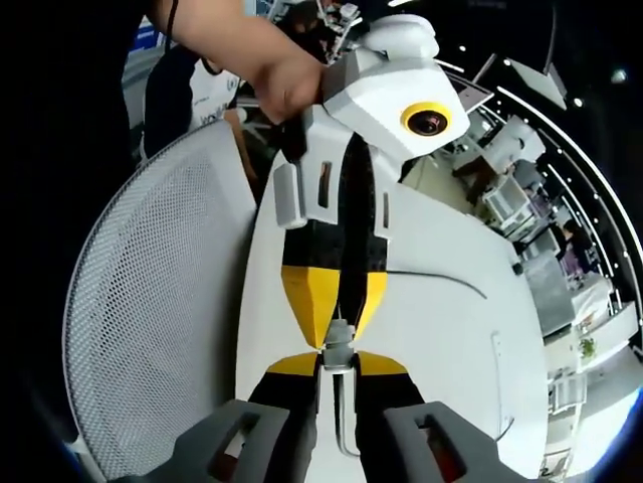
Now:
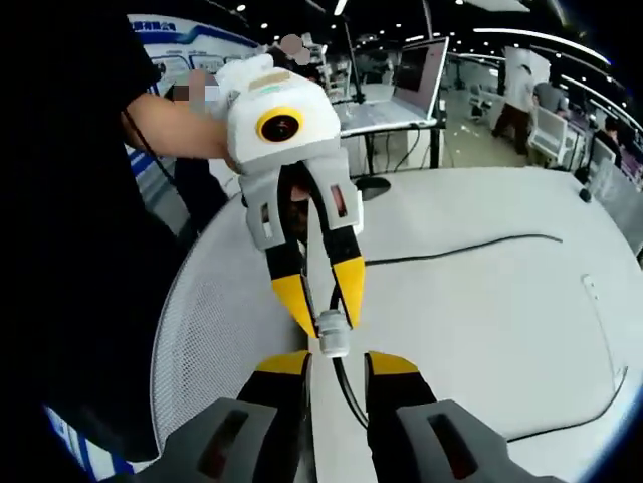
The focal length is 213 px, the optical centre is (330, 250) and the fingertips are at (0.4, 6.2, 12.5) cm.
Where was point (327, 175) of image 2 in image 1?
[384, 179]
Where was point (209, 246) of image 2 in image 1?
[171, 167]
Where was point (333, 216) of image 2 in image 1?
[379, 223]
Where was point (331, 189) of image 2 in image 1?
[383, 195]
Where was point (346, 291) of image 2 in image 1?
[367, 305]
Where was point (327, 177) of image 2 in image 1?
[383, 181]
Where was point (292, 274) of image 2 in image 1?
[333, 268]
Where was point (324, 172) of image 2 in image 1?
[382, 174]
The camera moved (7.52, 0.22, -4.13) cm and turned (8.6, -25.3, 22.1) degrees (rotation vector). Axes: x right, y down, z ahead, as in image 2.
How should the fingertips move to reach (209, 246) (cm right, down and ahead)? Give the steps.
In image 1: (171, 167)
Lens distortion: too large to triangulate
Depth ≈ 25.6 cm
Right of the camera ≈ -16.4 cm
Down from the camera ≈ -0.6 cm
Offset = (right, down, depth) - fingertips = (-16.4, -0.6, 25.6) - (0.4, 6.2, 12.5) = (-16.8, -6.8, 13.1) cm
Would closing now pinch that exact spot? no
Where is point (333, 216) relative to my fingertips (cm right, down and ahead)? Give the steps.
In image 1: (379, 223)
Lens distortion: small
Corrected for the turn = (379, 223) rotated by (-8.6, 25.3, -22.1) degrees = (481, 212)
Parallax in x = 481 - 333 = 148 px
Pixels from centre = 481 - 330 = 151 px
Depth = (focal length · move right - pixels from centre · move ahead) / parallax = (213 · 7.52 - 151 · (-4.13)) / 148 = (1601.76 - (-623.63)) / 148 = 2225.39 / 148 = 15.0 cm
Right of the camera = (x - centre x) · depth / focal length = (333 - 330) · 15.0 / 213 = 0.2 cm
Down from the camera = (y - centre y) · depth / focal length = (216 - 250) · 15.0 / 213 = -2.4 cm
Offset = (right, down, depth) - fingertips = (0.2, -2.4, 15.0) - (0.4, 6.2, 12.5) = (-0.2, -8.6, 2.5) cm
Would closing now pinch that exact spot? no
